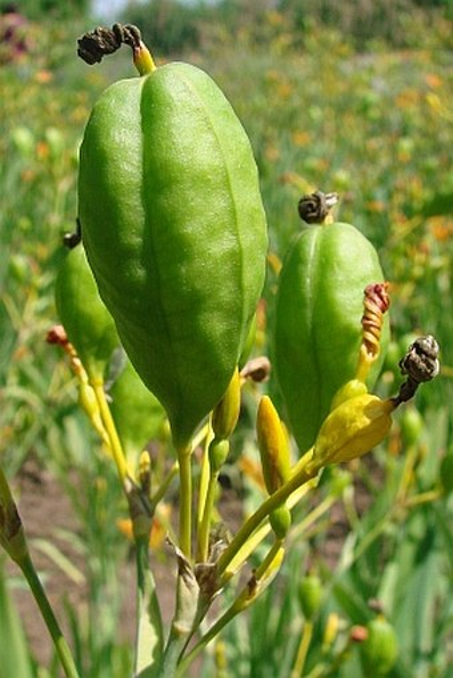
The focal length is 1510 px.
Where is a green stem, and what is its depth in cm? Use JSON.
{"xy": [265, 512], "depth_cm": 14.1}
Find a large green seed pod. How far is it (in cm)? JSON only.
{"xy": [175, 233], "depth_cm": 13.4}
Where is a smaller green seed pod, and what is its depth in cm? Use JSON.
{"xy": [321, 321], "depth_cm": 15.9}
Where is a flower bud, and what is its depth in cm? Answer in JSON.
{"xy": [272, 445], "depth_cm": 15.2}
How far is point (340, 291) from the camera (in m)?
0.159
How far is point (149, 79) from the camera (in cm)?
13.3
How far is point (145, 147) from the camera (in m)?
0.132
